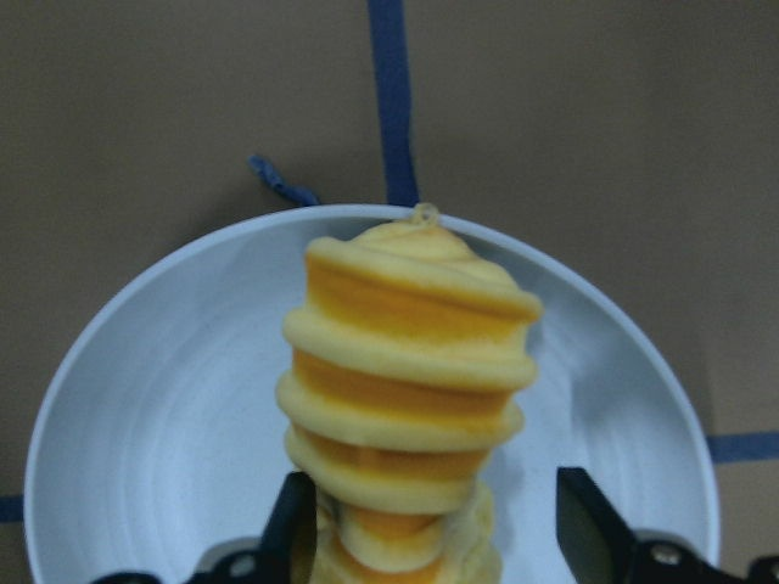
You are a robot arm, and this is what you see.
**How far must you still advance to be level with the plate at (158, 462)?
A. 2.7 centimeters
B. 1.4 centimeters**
A

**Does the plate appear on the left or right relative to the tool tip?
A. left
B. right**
A

